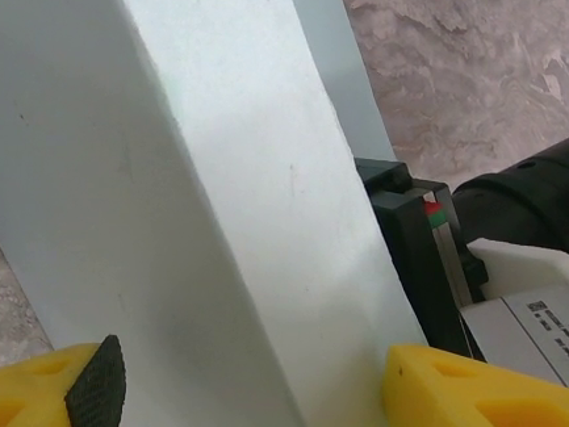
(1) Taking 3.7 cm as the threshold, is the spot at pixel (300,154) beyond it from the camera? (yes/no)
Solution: Yes
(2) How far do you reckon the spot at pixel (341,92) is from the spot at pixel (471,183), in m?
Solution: I'd say 0.078 m.
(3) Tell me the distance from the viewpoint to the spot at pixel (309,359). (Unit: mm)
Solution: That's 83 mm.
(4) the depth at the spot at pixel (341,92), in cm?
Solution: Roughly 23.8 cm.
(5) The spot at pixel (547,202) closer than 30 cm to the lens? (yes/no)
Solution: Yes
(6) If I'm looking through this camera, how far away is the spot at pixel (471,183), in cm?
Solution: Roughly 18.9 cm.
